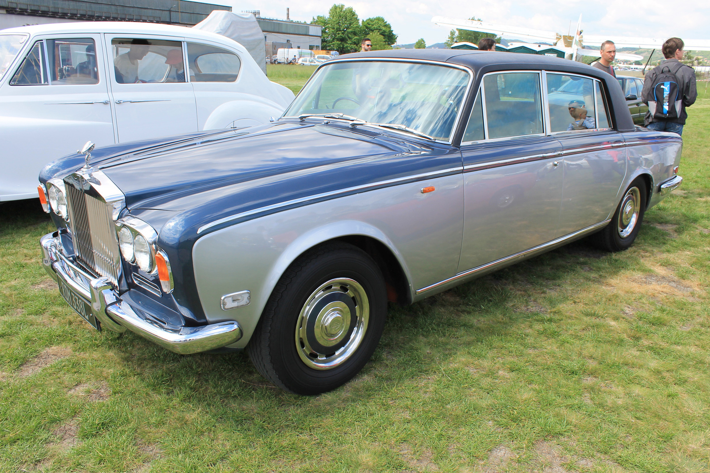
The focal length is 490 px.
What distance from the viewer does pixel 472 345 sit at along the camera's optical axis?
3006 mm

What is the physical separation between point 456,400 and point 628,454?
771 mm

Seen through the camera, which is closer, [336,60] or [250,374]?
[250,374]

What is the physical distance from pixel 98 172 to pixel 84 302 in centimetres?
66

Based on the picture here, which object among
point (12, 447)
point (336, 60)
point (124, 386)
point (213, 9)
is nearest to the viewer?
point (12, 447)

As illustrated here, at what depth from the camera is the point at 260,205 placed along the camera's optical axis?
211 cm

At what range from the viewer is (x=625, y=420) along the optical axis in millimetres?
2379

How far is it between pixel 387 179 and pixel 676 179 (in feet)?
12.5

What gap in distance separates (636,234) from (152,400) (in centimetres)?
445

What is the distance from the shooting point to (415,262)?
270 centimetres

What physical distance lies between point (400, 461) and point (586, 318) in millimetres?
1932

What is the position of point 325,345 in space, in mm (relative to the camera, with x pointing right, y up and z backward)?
(-148, -556, -2504)

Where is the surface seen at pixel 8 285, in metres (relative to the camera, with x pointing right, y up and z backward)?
(-2.56, -0.36, -3.63)

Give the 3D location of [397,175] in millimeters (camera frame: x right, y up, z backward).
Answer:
(219, 314, -2537)

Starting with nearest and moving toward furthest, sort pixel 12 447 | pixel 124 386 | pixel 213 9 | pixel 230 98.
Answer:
pixel 12 447, pixel 124 386, pixel 230 98, pixel 213 9

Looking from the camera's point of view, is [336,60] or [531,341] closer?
[531,341]

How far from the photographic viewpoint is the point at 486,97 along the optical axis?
3.06 metres

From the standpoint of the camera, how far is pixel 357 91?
11.1 ft

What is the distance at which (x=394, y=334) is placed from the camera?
3.11 metres

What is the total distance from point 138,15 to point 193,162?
54351mm

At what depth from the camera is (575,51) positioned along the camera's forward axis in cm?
2425

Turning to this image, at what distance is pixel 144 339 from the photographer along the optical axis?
9.84 ft

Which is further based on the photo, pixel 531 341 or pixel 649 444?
pixel 531 341
